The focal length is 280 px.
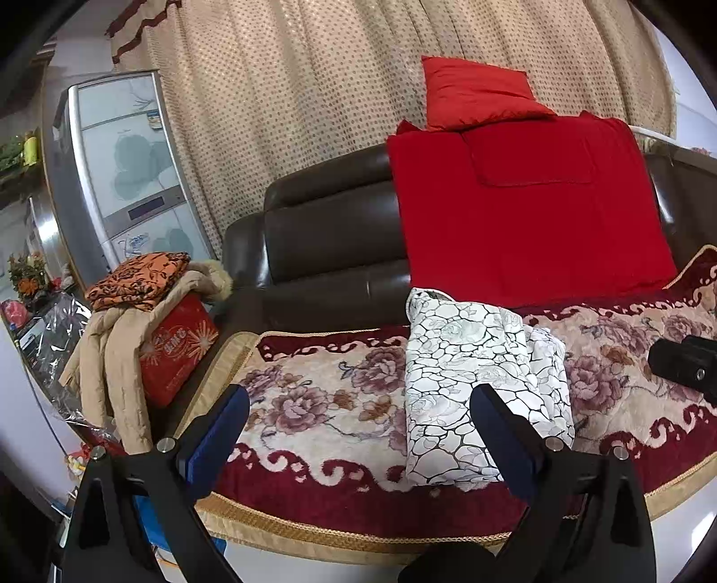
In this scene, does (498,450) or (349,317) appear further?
(349,317)

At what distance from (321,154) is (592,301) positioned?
3.153 ft

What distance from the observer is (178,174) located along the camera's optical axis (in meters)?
0.901

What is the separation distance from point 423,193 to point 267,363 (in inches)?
23.46

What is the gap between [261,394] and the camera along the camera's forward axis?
1.854 ft

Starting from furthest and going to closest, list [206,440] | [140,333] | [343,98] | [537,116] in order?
[343,98] > [537,116] > [140,333] > [206,440]

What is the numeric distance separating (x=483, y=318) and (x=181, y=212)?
1167 millimetres

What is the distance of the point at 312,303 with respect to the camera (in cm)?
76.8

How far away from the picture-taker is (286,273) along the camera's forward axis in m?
0.861

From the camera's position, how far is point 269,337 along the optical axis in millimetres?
760

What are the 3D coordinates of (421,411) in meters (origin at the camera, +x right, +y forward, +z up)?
(0.081, 0.320, -0.130)

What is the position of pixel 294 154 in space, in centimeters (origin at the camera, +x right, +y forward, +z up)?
(-23.4, 89.1, 56.6)

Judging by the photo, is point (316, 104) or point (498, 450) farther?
point (316, 104)

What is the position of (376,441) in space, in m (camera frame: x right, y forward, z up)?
(0.029, 0.384, -0.204)

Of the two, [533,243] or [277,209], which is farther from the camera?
[277,209]

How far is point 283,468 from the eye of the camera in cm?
38.0

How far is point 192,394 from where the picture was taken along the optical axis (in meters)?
0.569

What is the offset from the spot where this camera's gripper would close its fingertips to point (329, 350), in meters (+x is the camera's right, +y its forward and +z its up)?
(-0.065, 0.521, -0.068)

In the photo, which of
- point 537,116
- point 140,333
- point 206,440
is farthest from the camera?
point 537,116

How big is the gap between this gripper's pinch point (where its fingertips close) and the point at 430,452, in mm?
199

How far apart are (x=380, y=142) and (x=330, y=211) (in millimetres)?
340

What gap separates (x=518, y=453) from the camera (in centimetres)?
6.5

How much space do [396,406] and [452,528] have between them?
0.226 m

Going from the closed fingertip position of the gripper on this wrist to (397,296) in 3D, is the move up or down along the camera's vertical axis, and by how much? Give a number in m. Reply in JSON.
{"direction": "up", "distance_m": 0.061}

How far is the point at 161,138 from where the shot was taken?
2.568 ft

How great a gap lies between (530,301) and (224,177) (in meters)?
1.180

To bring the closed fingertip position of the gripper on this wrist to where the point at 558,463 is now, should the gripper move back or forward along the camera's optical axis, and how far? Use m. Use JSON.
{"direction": "back", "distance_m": 0.078}
